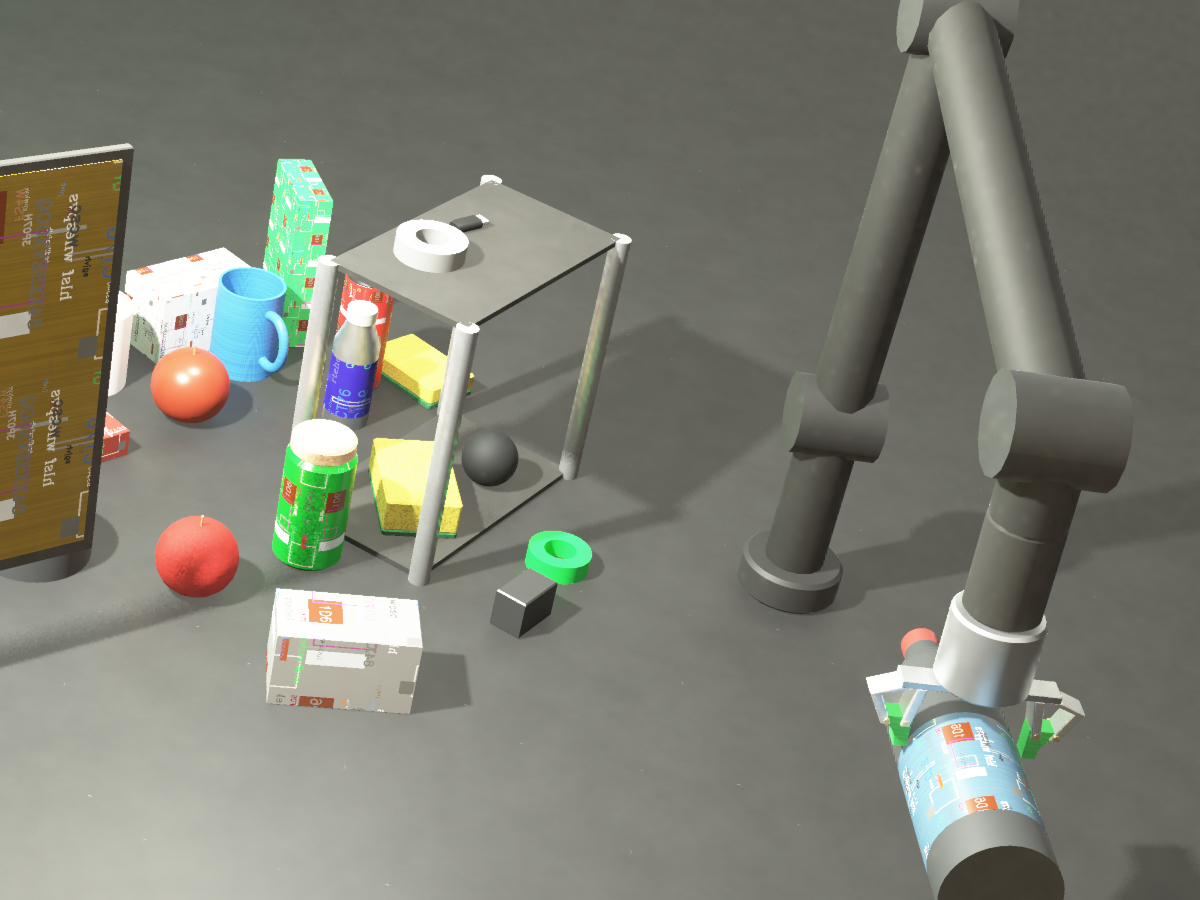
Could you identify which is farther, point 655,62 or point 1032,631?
point 655,62

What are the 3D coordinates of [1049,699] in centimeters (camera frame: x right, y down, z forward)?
(32.6, 18.1, 171.9)

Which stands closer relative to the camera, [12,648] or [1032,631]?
[1032,631]

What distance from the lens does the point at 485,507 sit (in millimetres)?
2331

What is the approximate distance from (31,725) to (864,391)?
80.1 centimetres

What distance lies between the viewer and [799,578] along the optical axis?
2282 millimetres

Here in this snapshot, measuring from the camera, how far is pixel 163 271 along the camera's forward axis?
2.453 meters

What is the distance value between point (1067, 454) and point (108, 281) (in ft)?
2.466

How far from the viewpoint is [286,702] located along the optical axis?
2.019 m

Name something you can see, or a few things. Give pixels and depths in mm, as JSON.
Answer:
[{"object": "block", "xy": [523, 602], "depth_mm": 2150}, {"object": "sponge", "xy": [406, 487], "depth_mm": 2261}]

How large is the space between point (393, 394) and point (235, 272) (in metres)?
0.207

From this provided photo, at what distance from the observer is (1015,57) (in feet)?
12.257

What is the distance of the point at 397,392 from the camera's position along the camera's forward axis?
249.5 cm

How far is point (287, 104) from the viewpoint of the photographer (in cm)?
304.8

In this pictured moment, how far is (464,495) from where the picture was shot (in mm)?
2342

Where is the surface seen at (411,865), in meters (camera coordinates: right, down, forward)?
(-0.150, 0.330, 1.883)

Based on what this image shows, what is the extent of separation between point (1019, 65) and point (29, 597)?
213.0 cm

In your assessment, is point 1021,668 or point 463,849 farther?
point 463,849
